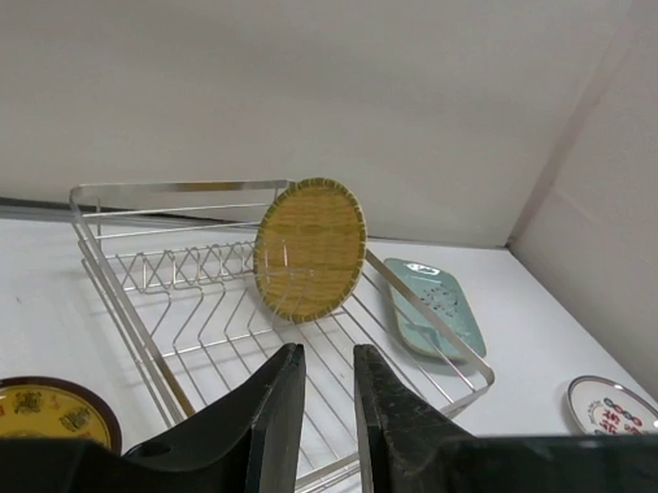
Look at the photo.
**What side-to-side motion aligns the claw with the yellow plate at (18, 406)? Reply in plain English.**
The sideways correction needed to align the end effector with the yellow plate at (18, 406) is 27.9 cm to the left.

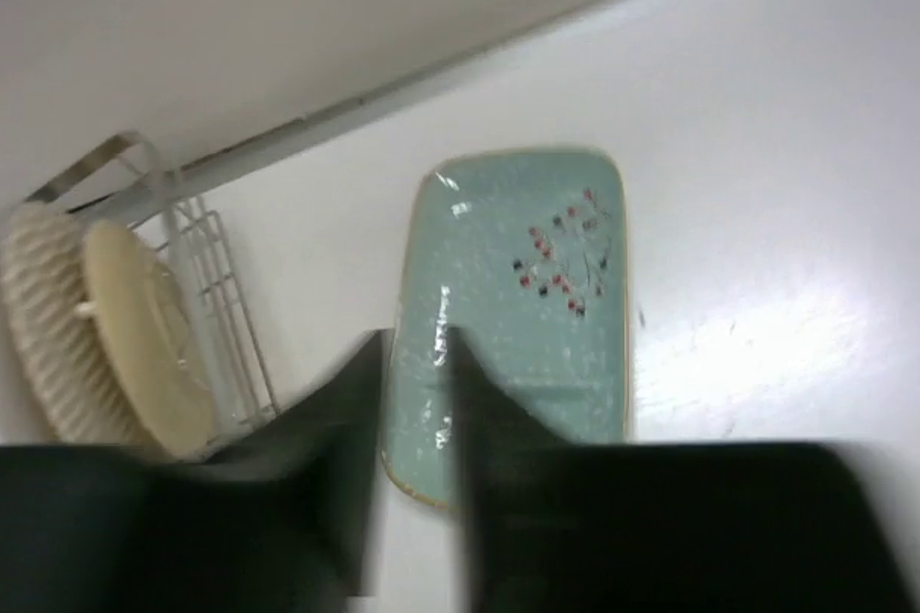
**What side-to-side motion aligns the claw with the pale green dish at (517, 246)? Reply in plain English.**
The sideways correction needed to align the end effector with the pale green dish at (517, 246) is 5.5 cm to the right.

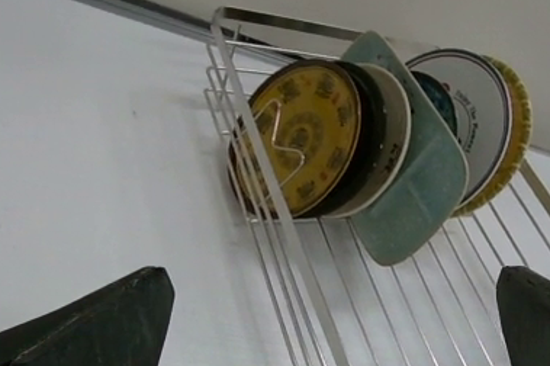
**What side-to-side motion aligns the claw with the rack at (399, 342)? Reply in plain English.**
The sideways correction needed to align the end effector with the rack at (399, 342) is 4.8 cm to the right.

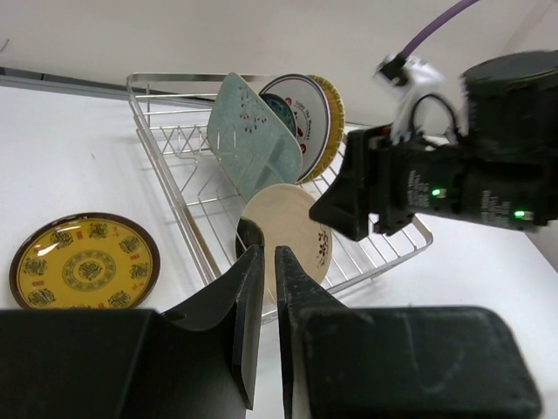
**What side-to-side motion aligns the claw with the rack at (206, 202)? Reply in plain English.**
The sideways correction needed to align the end effector with the rack at (206, 202) is 10.8 cm to the left.

